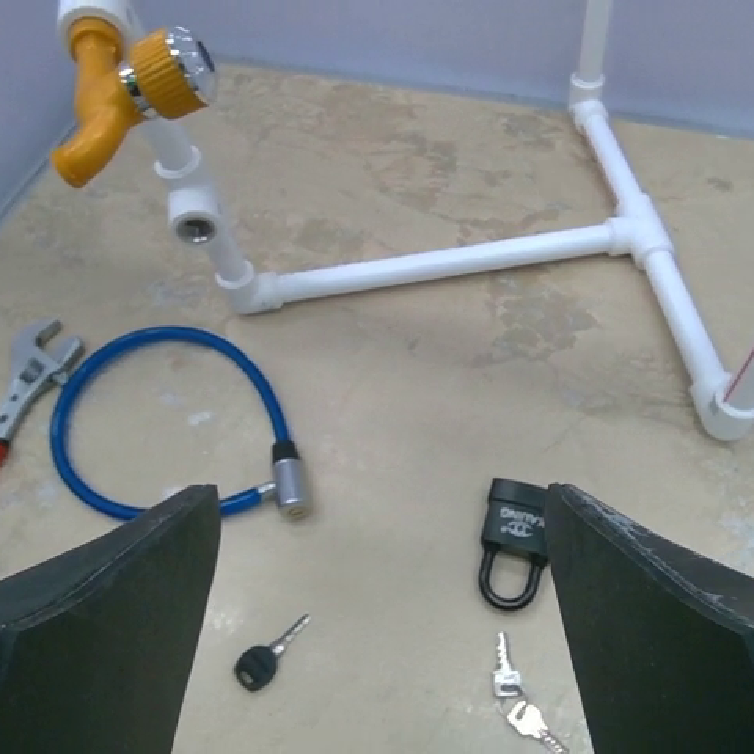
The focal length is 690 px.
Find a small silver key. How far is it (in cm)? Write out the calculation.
Pixel: (506, 682)
Edge pixels: (501, 632), (508, 697)
Size in pixels = √((508 - 501)² + (697 - 632)²) = 65 px
True size ≈ 4.1 cm
Distance from the camera = focal length · true size / size in pixels = 690 · 4.1 / 65 = 43.5 cm
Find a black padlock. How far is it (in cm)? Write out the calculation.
Pixel: (516, 527)
Edge pixels: (509, 610), (519, 482)
Size in pixels = √((519 - 509)² + (610 - 482)²) = 128 px
True size ≈ 8.8 cm
Distance from the camera = focal length · true size / size in pixels = 690 · 8.8 / 128 = 47.4 cm
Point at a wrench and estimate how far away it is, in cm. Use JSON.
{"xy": [40, 368], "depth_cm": 60.5}
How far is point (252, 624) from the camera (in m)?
0.48
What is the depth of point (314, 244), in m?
0.67
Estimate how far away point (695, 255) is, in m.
0.61
